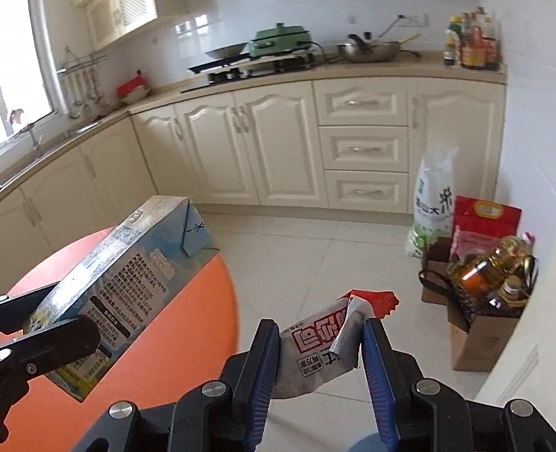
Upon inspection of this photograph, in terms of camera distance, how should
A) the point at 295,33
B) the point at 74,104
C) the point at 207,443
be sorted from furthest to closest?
the point at 74,104 → the point at 295,33 → the point at 207,443

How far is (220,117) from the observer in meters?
1.58

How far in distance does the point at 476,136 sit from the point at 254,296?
118.7cm

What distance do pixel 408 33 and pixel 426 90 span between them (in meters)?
0.62

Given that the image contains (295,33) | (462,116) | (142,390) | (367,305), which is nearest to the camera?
(367,305)

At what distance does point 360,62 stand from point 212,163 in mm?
967

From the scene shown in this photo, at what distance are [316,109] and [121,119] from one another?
1.24 m

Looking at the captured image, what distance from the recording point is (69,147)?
4.738 feet

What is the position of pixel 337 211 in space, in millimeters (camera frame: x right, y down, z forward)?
(310, -77, 1647)

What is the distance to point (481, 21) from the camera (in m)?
0.91

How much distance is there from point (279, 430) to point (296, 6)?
6.818 ft

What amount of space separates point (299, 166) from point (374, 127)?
432 mm

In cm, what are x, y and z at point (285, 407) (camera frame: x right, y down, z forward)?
(1.2, 58.1, 90.4)

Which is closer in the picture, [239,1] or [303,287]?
[303,287]

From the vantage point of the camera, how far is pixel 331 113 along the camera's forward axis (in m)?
1.34

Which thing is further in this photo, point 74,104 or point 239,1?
point 74,104

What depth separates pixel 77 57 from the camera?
5.907 feet

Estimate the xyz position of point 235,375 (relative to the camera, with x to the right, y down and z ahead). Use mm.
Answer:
(-13, 43, 85)

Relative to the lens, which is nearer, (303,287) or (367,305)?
(367,305)

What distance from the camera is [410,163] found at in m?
1.32

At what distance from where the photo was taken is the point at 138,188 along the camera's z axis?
194.7 centimetres

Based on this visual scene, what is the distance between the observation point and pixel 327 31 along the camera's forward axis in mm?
1600

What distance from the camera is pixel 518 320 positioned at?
64.7cm
